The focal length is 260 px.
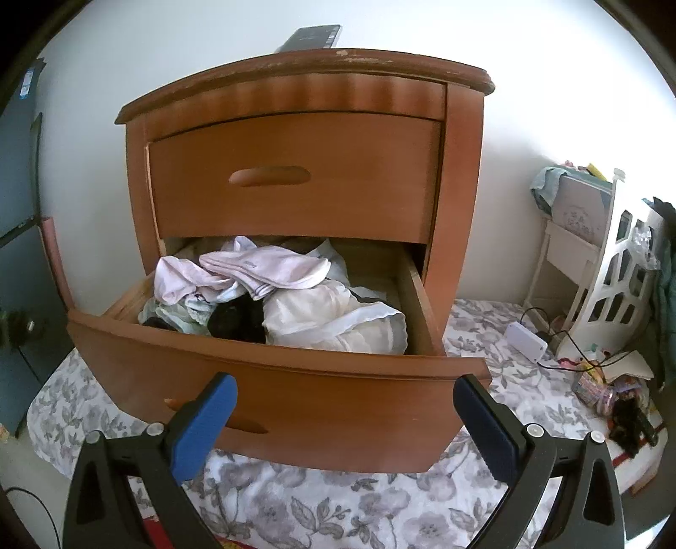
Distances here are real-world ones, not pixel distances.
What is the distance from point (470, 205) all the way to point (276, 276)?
23.0 cm

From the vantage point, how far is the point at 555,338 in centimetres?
50.4

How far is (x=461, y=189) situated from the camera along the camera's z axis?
0.823 ft

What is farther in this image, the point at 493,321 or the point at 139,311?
the point at 493,321

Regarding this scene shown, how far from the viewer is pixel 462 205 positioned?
26.0 centimetres

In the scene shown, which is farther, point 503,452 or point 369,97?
point 369,97

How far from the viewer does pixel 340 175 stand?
26.4 cm

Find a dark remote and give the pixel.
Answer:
[313,38]

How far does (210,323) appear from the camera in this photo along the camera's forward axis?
251 mm

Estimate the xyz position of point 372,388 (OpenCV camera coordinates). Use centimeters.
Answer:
(1.7, 5.1, 13.7)

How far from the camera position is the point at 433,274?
30.8 cm

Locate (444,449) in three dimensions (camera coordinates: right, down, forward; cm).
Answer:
(8.2, 12.3, 17.2)

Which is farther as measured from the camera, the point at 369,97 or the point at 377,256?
the point at 377,256

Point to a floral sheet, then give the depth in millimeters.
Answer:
[486,350], 523 millimeters

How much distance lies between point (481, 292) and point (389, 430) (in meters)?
0.697

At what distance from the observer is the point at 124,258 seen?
2.559 ft

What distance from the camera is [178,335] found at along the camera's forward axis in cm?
14.8

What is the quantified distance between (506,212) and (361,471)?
716 millimetres

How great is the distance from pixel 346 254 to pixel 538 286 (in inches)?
26.63

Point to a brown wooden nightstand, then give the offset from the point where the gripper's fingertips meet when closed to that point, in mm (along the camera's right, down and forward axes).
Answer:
(295,93), offset (-51, -256, 83)
